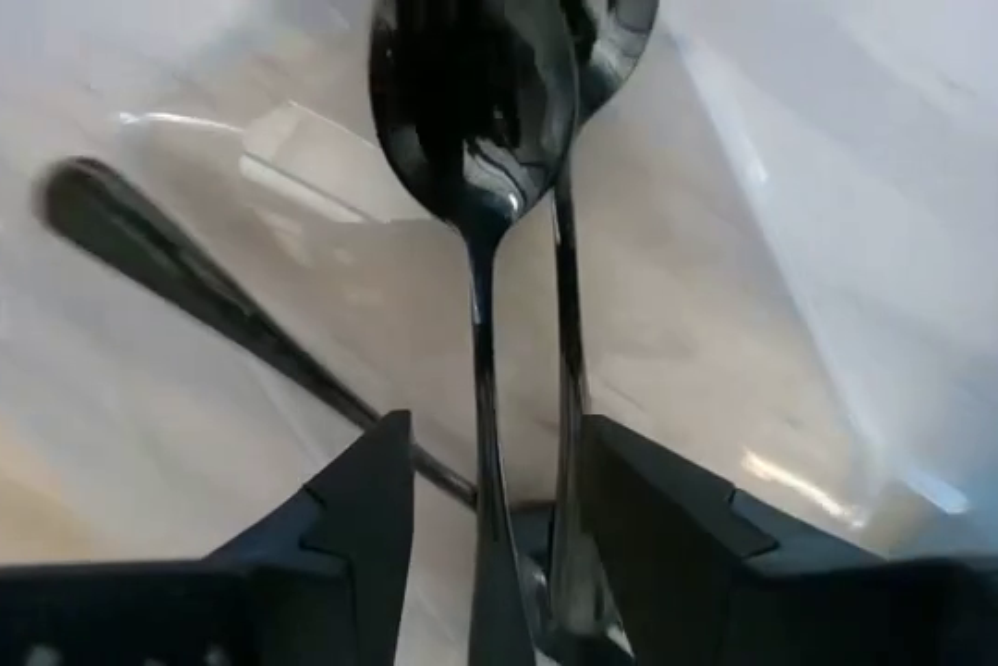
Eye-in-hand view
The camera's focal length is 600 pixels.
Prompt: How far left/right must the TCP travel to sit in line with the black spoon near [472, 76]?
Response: 0.8 centimeters left or so.

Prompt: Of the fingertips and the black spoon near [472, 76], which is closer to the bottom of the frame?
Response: The fingertips are nearer the bottom of the frame than the black spoon near [472, 76].

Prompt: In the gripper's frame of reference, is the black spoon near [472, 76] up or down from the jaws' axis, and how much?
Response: Offset is 6.1 centimeters up.

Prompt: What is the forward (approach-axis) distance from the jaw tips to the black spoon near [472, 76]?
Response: Roughly 1.5 centimeters.

